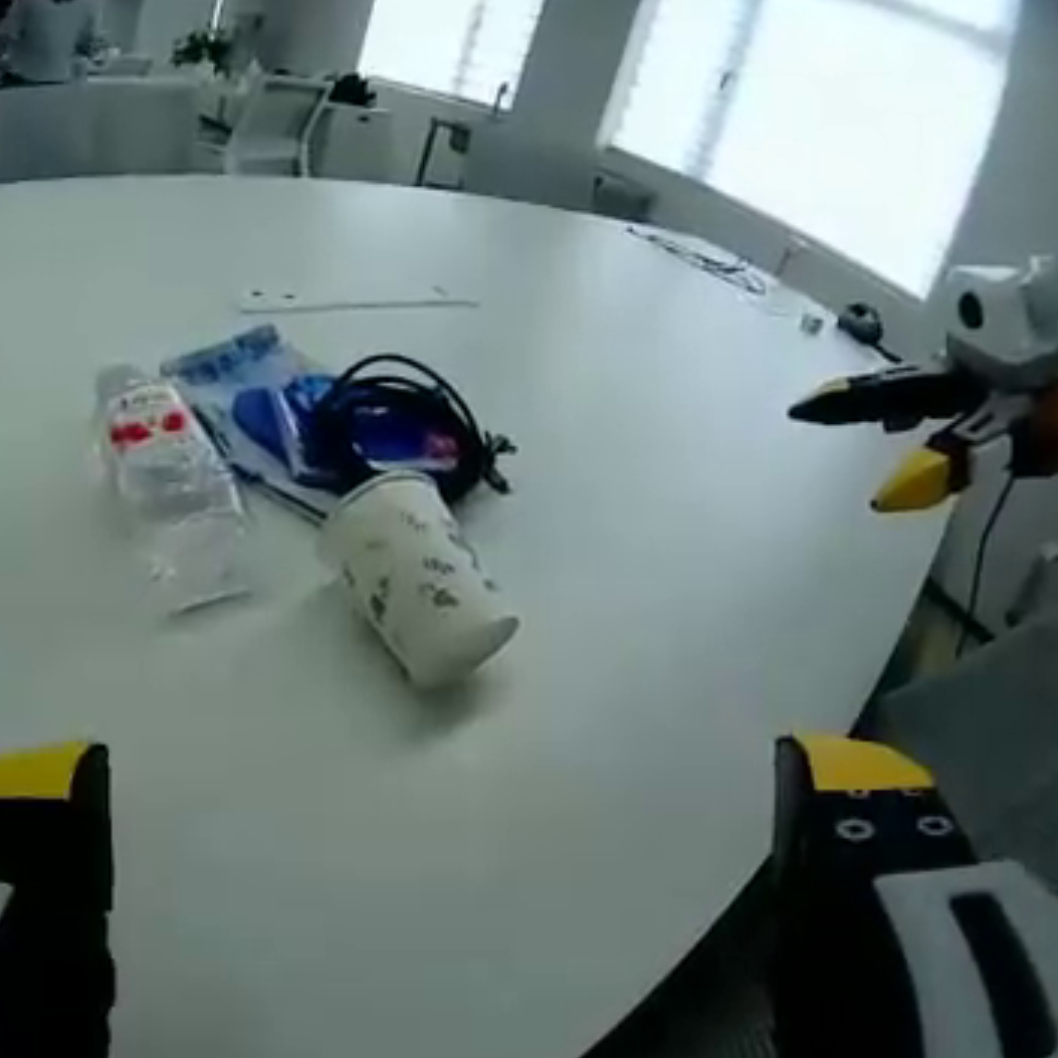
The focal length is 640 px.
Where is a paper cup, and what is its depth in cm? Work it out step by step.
Position in the image: (420, 577)
Edges: (357, 486), (471, 674)
Span in the image = √((471 - 357)² + (674 - 486)²) = 220 px
Physical span ≈ 9.7 cm
Distance = focal length × physical span / span in the image = 640 × 9.7 / 220 = 28.2 cm
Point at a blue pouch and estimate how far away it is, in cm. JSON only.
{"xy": [251, 402], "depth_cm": 41.8}
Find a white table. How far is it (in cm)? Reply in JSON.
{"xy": [727, 628], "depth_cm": 37.3}
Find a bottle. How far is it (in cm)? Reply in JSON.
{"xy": [173, 486], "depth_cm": 28.4}
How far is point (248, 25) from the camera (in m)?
4.842
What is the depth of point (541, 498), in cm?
43.7
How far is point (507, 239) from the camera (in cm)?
107.0
